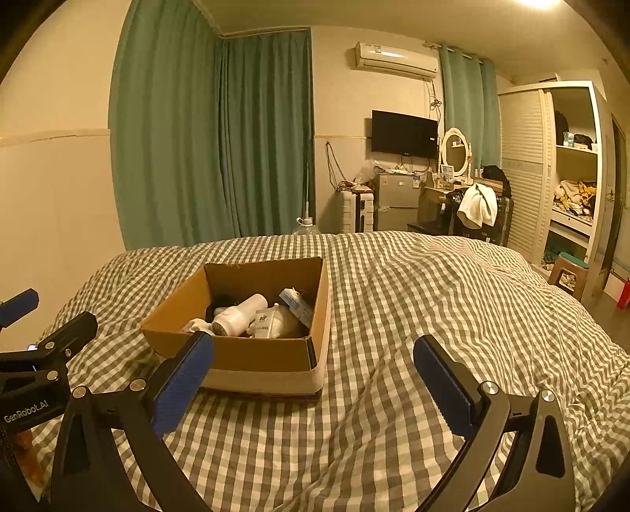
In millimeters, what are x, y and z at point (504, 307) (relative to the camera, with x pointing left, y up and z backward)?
(-388, -85, -375)

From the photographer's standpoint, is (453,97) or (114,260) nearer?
(114,260)

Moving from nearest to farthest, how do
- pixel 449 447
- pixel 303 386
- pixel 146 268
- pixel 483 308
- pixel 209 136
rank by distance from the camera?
pixel 449 447, pixel 303 386, pixel 483 308, pixel 146 268, pixel 209 136

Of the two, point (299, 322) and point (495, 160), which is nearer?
point (299, 322)

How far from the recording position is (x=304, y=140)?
85.05 inches

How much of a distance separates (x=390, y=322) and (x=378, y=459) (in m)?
0.238

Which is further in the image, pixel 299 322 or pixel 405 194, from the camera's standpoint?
pixel 405 194

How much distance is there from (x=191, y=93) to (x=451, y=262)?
204.5cm

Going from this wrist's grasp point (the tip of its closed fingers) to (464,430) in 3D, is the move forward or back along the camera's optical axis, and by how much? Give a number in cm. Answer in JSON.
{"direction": "back", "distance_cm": 7.2}

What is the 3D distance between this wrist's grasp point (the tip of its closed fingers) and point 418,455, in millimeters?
133

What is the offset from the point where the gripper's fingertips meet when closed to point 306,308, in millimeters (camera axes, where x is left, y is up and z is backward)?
(11, -28, -227)

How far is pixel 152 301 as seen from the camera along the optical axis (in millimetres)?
421

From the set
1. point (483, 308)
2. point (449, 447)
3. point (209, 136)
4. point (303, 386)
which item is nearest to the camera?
point (449, 447)

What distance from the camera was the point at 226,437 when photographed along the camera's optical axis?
219 millimetres

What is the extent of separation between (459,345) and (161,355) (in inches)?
15.09

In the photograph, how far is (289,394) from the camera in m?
0.257

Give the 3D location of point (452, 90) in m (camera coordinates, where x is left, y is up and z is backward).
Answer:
(-1.573, 1.966, -1.890)

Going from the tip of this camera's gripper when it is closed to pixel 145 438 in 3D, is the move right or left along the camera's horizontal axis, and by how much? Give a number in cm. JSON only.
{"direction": "left", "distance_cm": 4.8}

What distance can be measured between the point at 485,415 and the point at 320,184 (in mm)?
2442

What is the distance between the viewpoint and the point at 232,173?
7.279ft

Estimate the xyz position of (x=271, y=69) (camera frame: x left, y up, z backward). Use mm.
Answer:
(413, 1934, -1820)

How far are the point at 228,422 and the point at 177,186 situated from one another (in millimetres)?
1566

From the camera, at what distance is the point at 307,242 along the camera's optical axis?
69.6 centimetres

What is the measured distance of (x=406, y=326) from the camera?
34.3 cm

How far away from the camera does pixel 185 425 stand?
22.3cm

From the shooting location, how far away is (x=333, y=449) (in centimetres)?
20.5

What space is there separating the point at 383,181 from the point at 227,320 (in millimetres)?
1992
